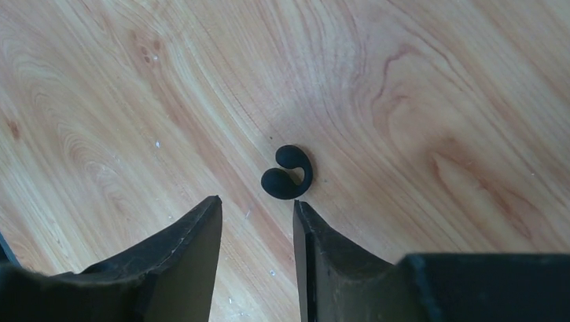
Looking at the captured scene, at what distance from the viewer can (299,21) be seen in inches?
6.06

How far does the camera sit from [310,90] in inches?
6.24

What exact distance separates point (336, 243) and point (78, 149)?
22.5 centimetres

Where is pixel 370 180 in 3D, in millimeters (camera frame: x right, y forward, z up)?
(39, 156, -9)

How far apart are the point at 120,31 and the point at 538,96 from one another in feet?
0.70

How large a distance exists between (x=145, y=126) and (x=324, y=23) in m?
0.12

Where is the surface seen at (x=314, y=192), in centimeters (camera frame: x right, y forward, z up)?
(1.4, 16.9, -1.6)

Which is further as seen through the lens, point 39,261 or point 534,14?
point 39,261

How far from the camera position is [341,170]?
0.526ft

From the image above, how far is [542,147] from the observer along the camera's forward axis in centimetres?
12.7

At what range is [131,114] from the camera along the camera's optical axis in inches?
8.26

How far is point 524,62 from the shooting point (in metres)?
0.12

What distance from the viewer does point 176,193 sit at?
0.681 feet

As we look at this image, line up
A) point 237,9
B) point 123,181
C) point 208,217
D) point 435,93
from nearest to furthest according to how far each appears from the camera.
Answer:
point 208,217 → point 435,93 → point 237,9 → point 123,181

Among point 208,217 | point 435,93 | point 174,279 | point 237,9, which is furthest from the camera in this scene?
point 237,9

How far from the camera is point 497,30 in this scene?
125mm

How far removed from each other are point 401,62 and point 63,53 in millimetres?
221

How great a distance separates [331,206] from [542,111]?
91mm

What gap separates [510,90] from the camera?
0.418 ft

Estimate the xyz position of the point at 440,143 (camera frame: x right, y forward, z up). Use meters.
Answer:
(0.063, 0.141, 0.007)

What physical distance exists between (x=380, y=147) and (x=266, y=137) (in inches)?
2.24

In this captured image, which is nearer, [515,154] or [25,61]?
[515,154]
